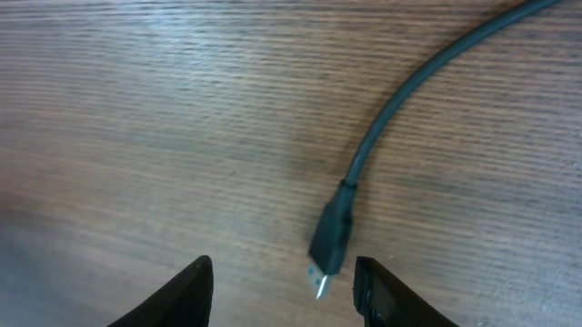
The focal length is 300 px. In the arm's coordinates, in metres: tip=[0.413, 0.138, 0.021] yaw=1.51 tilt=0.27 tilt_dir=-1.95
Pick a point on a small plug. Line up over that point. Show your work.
Small plug: at (328, 246)
Where the gripper would land: (306, 222)
Offset right in the picture ~ 0.009 m
Offset up in the picture ~ -0.007 m
Picture right, in the arm's axes = (cos(yaw), sin(yaw)) = (cos(1.51), sin(1.51)) = (0.061, 0.998)
Picture up, in the arm's axes = (-sin(yaw), cos(yaw)) = (-0.998, 0.061)
Move = offset right * picture right + offset up * picture up = 0.009 * (0.061, 0.998) + (-0.007) * (-0.998, 0.061) = (0.008, 0.009) m
Target = tip + move = (0.413, 0.138) + (0.008, 0.009) = (0.421, 0.147) m
Distance to move = sqrt(0.008**2 + 0.009**2) = 0.012 m
Lined up already (within 0.02 m)? 0.012 < 0.02, so yes
